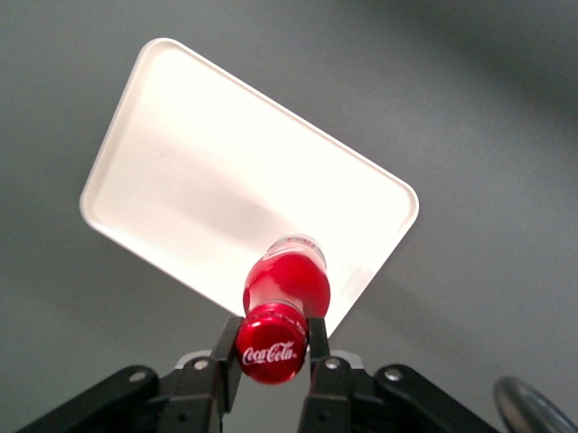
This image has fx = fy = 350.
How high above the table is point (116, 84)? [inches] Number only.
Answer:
0.0
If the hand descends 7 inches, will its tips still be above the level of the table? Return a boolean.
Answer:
True.
